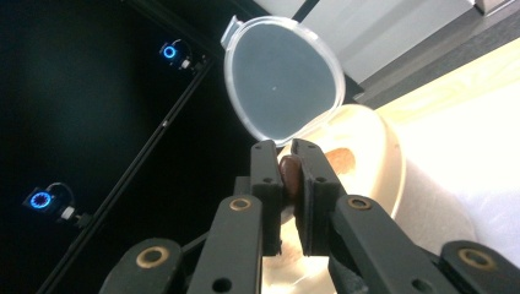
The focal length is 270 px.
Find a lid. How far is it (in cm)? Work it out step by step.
Location: (282, 69)
Edge pixels: (252, 19), (308, 130)
Size in the image = √((308 − 252)² + (130 − 19)²) = 124 px
Actual size ≈ 12.5 cm
Depth = focal length × actual size ÷ size in the image = 270 × 12.5 ÷ 124 = 27.2 cm
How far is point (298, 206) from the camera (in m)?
0.091
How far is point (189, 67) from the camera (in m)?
1.420
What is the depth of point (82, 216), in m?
1.024
